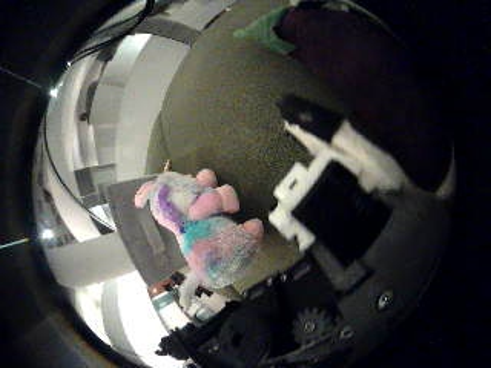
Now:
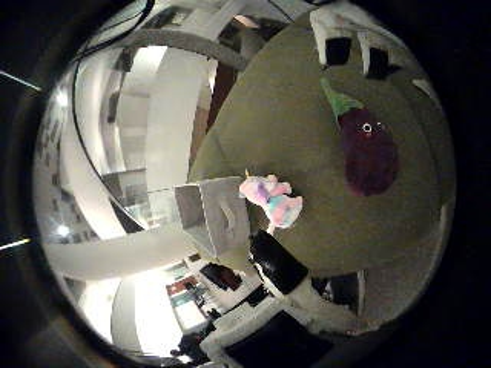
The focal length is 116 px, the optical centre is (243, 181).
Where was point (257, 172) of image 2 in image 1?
[193, 163]
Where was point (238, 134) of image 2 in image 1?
[178, 110]
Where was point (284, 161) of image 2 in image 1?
[231, 144]
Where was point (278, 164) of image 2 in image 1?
[222, 151]
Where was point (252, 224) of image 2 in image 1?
hidden
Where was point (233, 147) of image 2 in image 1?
[173, 131]
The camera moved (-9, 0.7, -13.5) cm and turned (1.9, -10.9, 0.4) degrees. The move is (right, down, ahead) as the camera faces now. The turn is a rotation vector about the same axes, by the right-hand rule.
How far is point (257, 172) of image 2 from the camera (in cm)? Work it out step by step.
Match in image 1: (193, 163)
Lens distortion: small
Corrected for the turn = (193, 163) rotated by (-1.9, 10.9, -0.4) degrees = (218, 168)
Disparity in x = 218 - 257 = -39 px
Pixels from centre = 218 - 243 = -25 px
Depth = (focal length * move right - pixels from centre * move ahead) / disparity = (116 * (-9) - (-25) * (-13.5)) / (-39) = (-1044 - 337.5) / (-39) = -1381.5 / (-39) = 35.4 cm
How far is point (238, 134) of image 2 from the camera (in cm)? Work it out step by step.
Match in image 1: (178, 110)
Lens distortion: too large to triangulate
Depth by eye ≈ 39.1 cm
